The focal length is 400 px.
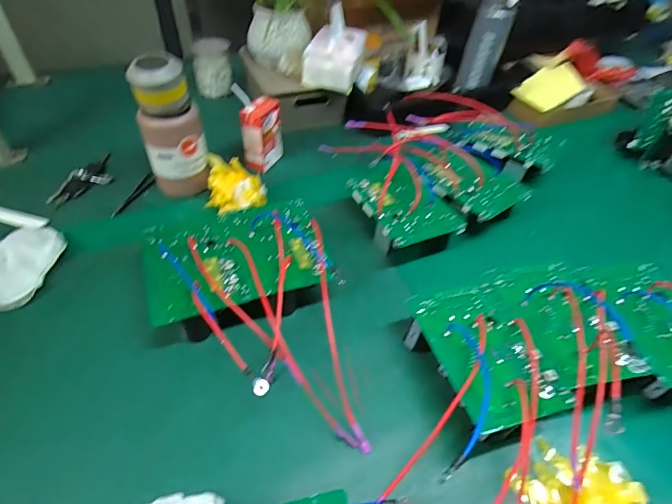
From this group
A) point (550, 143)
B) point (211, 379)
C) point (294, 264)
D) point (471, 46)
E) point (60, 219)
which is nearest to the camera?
point (211, 379)

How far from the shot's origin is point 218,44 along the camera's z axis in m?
0.85

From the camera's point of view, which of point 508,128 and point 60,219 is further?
point 508,128

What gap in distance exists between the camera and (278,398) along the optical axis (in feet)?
1.37

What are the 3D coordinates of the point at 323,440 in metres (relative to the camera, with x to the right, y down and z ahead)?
(-0.013, 0.188, 0.394)

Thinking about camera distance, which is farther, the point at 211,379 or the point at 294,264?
the point at 294,264

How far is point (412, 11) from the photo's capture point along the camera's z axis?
99.7cm

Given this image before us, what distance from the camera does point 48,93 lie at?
892 millimetres

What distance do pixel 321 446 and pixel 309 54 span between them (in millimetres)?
633

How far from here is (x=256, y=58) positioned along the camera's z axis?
827 mm

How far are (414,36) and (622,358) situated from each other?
0.74 metres

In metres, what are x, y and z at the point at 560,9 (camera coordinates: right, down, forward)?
(0.555, -0.601, 1.006)

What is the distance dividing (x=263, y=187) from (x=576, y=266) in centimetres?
43.4

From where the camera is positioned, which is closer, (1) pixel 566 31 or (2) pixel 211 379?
(2) pixel 211 379

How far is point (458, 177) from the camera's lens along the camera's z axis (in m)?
0.63

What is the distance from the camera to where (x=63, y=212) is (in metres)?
0.60

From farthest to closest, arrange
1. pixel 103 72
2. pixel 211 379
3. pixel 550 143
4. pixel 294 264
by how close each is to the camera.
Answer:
pixel 103 72 > pixel 550 143 > pixel 294 264 > pixel 211 379

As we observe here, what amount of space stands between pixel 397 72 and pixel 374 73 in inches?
5.48

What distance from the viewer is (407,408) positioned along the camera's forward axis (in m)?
0.42

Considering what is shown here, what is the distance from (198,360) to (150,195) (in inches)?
13.70

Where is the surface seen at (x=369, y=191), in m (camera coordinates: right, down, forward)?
(0.048, -0.089, 0.586)

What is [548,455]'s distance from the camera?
15.85 inches

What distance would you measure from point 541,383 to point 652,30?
134.1 cm
